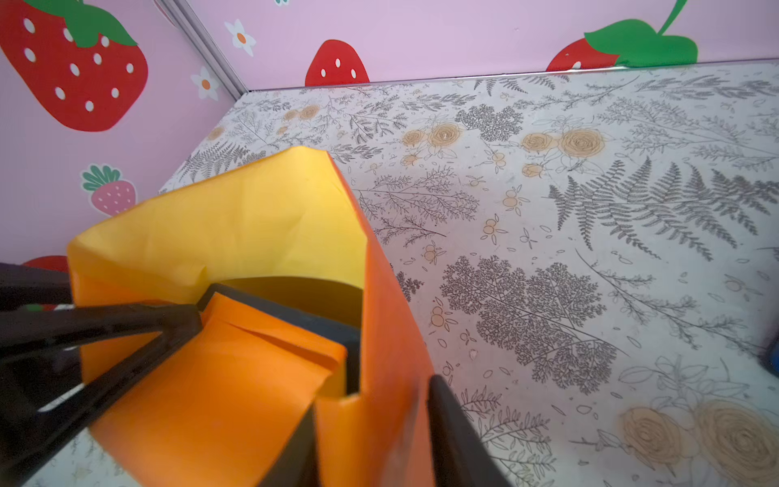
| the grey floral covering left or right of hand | Right. |
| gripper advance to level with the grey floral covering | 7.1 in. |
